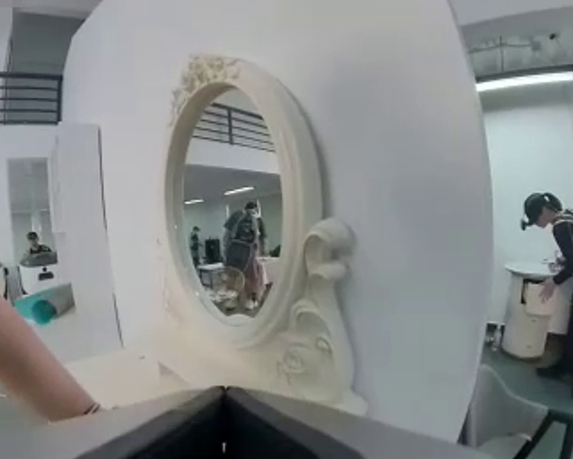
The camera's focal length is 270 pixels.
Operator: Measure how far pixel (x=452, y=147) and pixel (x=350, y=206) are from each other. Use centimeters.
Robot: 17.7 centimeters
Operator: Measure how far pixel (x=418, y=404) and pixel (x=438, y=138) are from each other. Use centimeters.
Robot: 40.5 centimeters
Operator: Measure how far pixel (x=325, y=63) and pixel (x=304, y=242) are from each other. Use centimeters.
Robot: 32.3 centimeters
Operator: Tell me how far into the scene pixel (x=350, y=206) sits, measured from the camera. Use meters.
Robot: 0.459 meters
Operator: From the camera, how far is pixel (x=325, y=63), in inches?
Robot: 18.2 inches
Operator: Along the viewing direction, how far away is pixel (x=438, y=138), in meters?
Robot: 0.367 meters
